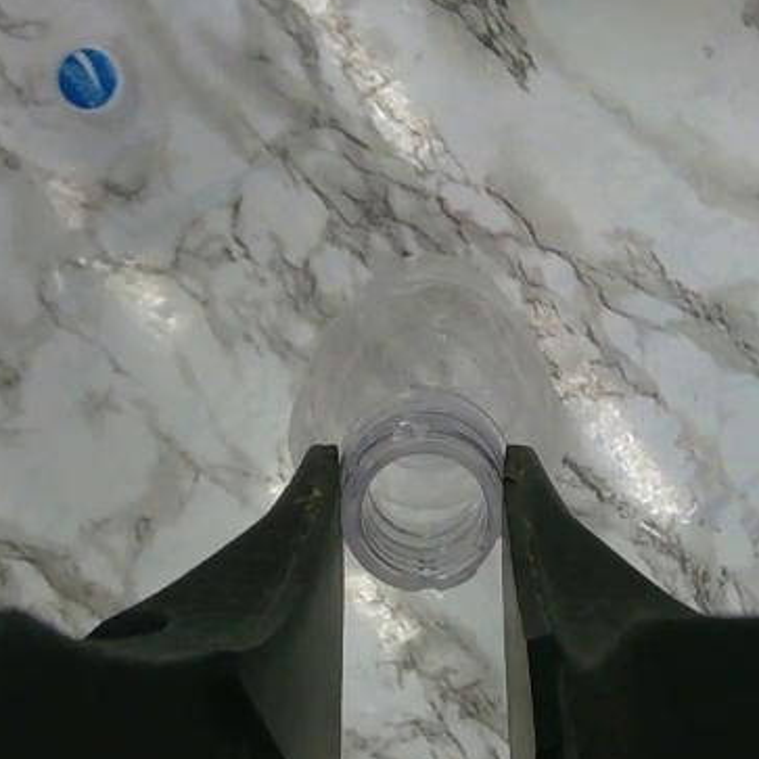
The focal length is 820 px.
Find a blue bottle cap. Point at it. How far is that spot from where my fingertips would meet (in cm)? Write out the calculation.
Where the fingertips would meet: pixel (431, 464), depth ~ 14.9 cm
Blue bottle cap: pixel (90, 74), depth ~ 33.4 cm
Ahead = object depth - fingertip depth = 33.4 - 14.9 = 18.5 cm
Right of the fingertips ~ -14.8 cm
Down from the fingertips ~ -13.5 cm
Total distance = sqrt(ahead**2 + right**2 + down**2) = sqrt(18.5**2 + (-14.8)**2 + (-13.5)**2) = 27.3 cm
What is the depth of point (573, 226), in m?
0.36
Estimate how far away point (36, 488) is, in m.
0.37
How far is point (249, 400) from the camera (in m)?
0.37
